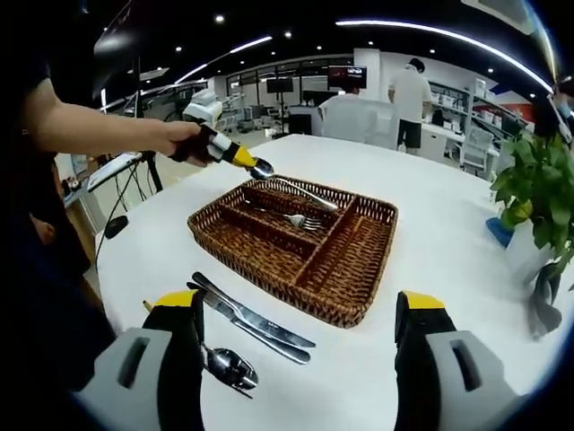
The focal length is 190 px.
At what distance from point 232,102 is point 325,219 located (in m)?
5.00

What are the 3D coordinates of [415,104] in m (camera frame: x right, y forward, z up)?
(1.381, 1.649, 1.223)

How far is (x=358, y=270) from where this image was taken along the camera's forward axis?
28.0 cm

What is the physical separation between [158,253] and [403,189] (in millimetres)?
663

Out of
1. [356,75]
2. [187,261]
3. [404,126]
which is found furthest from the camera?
[356,75]

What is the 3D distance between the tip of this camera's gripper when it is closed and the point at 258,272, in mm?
134

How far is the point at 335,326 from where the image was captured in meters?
0.21

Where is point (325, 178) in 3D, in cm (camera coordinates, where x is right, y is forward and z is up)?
(8.6, 57.8, 9.6)

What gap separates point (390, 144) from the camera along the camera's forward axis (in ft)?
2.91

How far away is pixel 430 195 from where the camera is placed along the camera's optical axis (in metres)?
0.48

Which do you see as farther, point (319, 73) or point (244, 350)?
point (319, 73)

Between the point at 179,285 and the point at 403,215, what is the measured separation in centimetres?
49.1

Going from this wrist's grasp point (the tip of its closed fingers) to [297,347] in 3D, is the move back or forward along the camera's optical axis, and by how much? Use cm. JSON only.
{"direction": "forward", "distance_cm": 5.9}

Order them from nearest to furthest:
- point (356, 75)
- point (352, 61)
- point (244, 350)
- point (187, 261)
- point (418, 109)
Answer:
point (244, 350), point (187, 261), point (418, 109), point (356, 75), point (352, 61)

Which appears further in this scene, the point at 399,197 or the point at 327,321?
the point at 399,197

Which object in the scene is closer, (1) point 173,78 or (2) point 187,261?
(2) point 187,261

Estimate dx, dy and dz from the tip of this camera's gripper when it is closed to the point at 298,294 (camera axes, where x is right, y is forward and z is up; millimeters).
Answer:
(-10, 86, -47)

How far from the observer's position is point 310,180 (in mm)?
562

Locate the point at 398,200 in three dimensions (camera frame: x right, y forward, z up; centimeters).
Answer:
(27.2, 45.8, 2.3)

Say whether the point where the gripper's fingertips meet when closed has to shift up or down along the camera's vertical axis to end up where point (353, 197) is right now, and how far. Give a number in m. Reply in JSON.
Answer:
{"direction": "up", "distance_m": 0.080}

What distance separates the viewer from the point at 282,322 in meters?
0.22

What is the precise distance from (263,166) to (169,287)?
28.8 cm

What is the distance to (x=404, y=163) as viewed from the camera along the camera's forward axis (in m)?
0.70

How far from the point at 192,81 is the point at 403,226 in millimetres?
7201

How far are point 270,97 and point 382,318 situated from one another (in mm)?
6150

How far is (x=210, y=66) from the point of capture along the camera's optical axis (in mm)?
4307

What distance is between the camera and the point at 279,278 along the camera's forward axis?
22.3 cm
